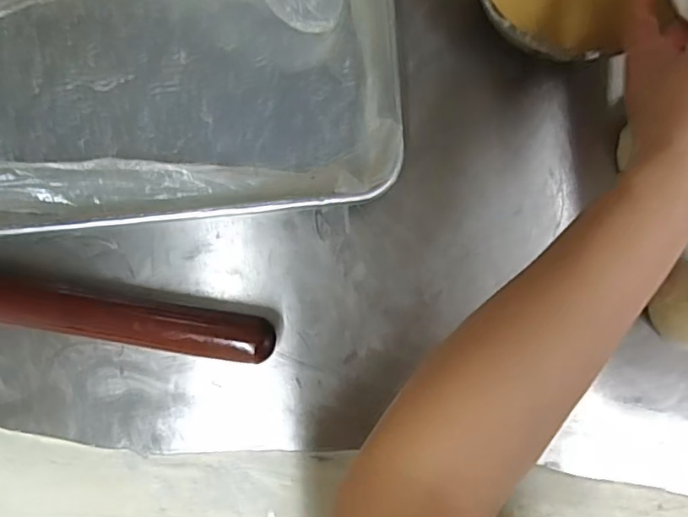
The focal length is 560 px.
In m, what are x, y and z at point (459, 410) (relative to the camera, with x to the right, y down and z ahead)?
(0.053, 0.072, 0.260)

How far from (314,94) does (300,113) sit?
2.0 centimetres

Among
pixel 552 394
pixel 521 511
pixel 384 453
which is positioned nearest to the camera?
pixel 384 453

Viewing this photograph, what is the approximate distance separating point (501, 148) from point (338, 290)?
0.642 ft

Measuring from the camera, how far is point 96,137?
47.9cm

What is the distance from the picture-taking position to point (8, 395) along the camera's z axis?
1.480 feet

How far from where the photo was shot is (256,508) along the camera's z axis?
44.6cm

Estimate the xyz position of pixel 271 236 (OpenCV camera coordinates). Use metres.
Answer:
(-0.063, -0.017, 0.479)

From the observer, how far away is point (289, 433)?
0.458 meters

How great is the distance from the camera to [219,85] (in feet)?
1.607

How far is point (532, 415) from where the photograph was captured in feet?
0.878

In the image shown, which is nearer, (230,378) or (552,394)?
(552,394)

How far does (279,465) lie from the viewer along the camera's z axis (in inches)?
17.89

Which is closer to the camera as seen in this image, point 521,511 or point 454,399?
point 454,399

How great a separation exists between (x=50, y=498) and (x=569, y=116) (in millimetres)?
557

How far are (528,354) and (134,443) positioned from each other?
1.101ft

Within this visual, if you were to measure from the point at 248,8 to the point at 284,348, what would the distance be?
0.946ft

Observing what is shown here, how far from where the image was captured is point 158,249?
47.2 cm

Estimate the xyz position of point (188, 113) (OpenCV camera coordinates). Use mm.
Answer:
(-133, -121, 485)

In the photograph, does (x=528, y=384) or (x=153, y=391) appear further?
(x=153, y=391)

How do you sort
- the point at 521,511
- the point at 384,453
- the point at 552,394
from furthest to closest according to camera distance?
the point at 521,511, the point at 552,394, the point at 384,453

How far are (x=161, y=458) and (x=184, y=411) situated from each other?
44 millimetres

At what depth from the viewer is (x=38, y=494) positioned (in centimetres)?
44.4
